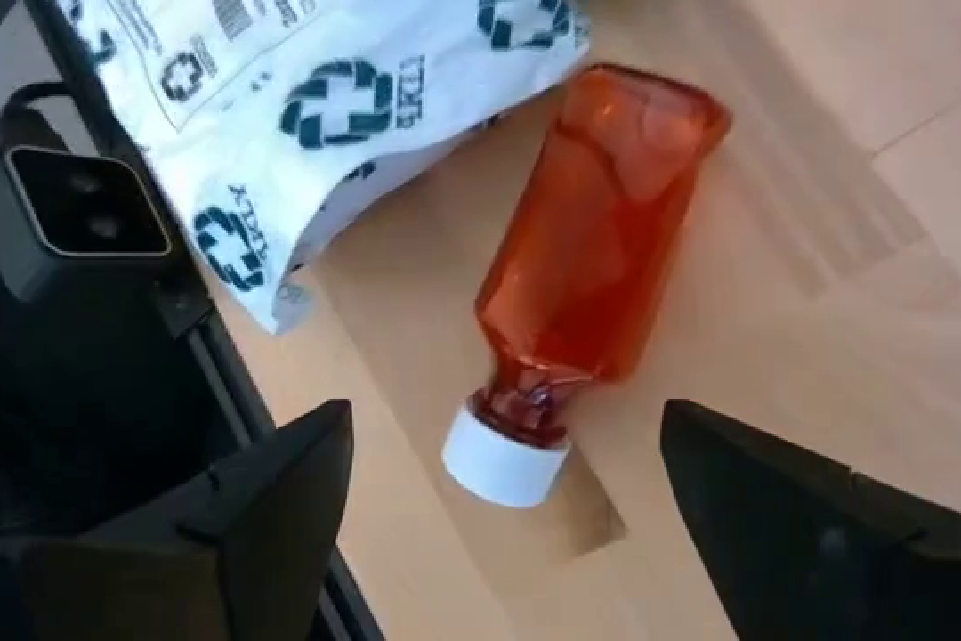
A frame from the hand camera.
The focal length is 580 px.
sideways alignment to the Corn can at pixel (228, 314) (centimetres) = Corn can not visible
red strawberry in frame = NO
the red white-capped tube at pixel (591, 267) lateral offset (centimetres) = 2.0 to the right
